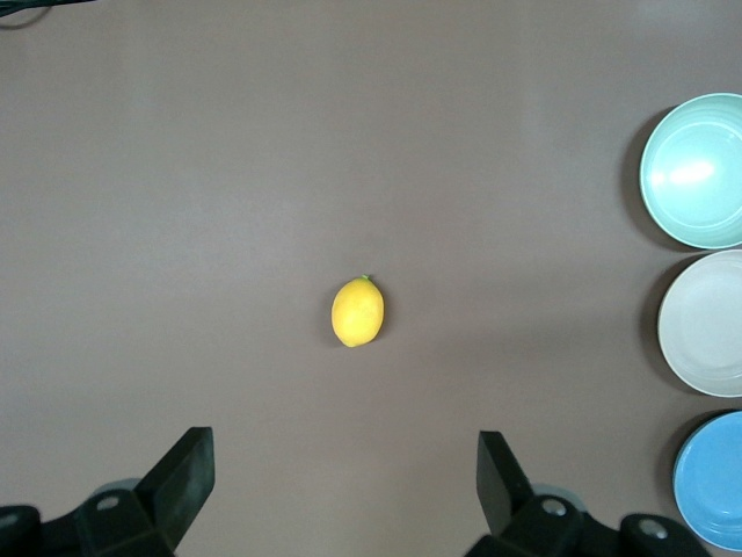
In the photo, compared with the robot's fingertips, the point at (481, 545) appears lower.
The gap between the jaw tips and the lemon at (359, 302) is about 15.5 inches.
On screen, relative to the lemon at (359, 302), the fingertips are lower.
